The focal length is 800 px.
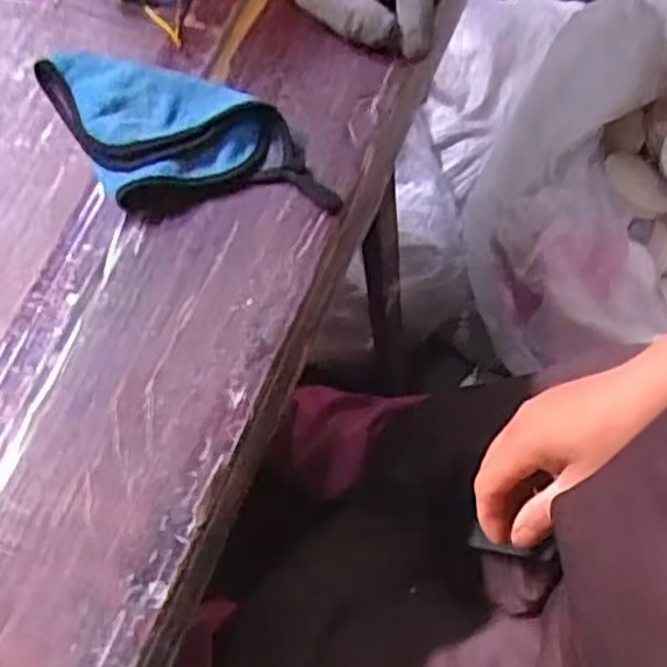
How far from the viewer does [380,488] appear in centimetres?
64.9

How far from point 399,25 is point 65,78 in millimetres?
224

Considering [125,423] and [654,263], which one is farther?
[654,263]

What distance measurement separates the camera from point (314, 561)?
625 mm

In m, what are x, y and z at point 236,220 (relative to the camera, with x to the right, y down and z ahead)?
(-0.060, -0.070, 0.525)

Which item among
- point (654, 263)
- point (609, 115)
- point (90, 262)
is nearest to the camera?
point (90, 262)

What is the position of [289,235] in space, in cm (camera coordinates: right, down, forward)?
(-2.7, -6.0, 51.9)

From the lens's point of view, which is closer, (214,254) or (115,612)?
(115,612)

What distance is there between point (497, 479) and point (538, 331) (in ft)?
1.045

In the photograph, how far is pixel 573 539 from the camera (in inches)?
12.76

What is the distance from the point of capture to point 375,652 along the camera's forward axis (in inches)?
22.91

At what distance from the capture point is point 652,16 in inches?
29.15

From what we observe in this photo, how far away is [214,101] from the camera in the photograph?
0.540 meters

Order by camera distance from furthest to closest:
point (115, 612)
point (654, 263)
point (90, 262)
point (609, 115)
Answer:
point (654, 263), point (609, 115), point (90, 262), point (115, 612)

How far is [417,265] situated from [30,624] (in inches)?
24.70

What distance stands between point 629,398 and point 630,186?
49.8 cm

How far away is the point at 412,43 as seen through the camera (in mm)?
548

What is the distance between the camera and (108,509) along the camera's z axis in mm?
456

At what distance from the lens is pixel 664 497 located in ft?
0.885

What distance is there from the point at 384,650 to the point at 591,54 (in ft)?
1.831

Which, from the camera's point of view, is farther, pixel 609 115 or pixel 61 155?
pixel 609 115

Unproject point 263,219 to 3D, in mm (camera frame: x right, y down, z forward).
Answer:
(-43, -70, 524)

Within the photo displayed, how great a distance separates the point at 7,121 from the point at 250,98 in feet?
0.561
